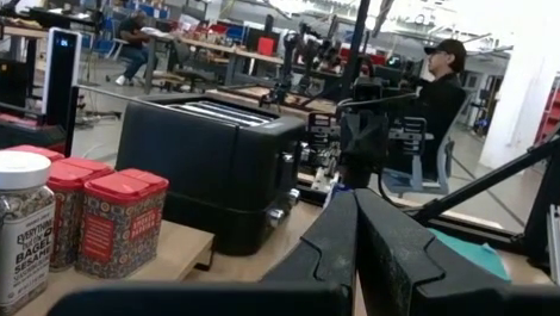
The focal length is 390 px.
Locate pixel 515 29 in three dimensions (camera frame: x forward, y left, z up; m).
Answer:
(3.967, -2.607, 1.425)

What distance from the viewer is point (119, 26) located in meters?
4.664

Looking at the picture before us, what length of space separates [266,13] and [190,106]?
181.22 inches

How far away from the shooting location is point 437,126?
192.3 cm

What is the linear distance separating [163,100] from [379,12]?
4144 mm

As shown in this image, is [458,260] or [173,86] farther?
[173,86]

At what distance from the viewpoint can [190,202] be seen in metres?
0.516

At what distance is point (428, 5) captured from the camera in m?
4.215

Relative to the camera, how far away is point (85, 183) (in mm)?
351

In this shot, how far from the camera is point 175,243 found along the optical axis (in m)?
0.433

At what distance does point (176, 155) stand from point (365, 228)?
44.9 cm

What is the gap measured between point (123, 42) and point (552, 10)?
4658 millimetres

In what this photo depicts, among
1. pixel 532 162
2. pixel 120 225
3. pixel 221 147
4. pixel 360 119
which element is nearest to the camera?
pixel 120 225

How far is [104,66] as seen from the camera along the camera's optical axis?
4670 mm

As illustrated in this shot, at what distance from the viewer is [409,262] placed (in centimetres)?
6.3

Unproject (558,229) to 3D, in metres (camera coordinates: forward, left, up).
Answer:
(0.643, -0.493, -0.128)

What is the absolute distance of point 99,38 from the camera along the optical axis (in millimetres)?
4699

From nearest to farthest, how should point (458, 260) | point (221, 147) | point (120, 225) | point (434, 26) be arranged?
point (458, 260), point (120, 225), point (221, 147), point (434, 26)

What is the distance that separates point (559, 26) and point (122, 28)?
4.721 metres

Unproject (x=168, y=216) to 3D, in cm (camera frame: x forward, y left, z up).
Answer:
(53.0, 14.6, -7.7)

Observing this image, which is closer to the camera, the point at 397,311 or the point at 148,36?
the point at 397,311

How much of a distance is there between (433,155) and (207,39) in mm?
3419

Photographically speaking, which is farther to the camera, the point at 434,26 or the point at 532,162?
the point at 434,26
